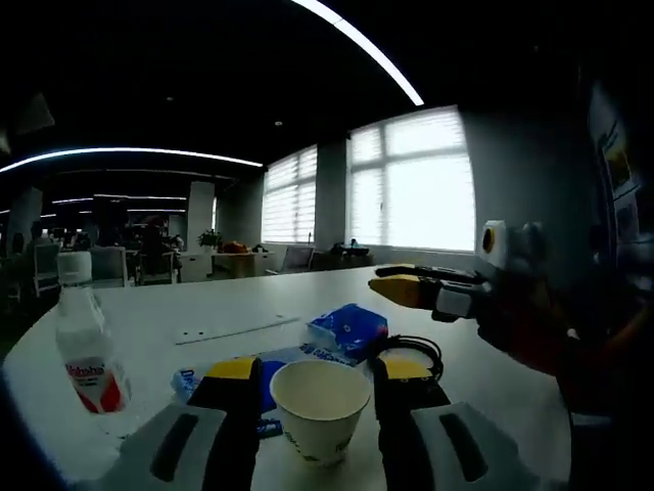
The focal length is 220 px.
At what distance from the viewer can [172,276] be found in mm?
2083

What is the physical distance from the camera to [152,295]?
1.880 feet

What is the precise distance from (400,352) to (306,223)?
349.1 centimetres

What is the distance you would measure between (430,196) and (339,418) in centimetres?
258.2

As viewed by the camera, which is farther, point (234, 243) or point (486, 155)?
point (234, 243)

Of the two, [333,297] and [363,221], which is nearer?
[333,297]

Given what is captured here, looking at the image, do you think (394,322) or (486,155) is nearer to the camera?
(394,322)

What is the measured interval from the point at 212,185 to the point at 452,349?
5.98 metres

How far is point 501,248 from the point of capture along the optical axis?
0.502 ft

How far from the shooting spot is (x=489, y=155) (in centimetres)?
159.8

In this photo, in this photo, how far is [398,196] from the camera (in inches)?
100.05

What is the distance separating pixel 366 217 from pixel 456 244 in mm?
1288

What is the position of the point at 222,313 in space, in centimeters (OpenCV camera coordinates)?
(-26.1, 14.2, 50.2)

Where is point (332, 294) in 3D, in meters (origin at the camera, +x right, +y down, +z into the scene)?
(0.031, 0.131, 0.784)

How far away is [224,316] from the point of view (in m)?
0.48

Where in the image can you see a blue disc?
[268,381]

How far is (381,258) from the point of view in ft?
8.83

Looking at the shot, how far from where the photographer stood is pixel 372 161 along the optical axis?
2.79 m
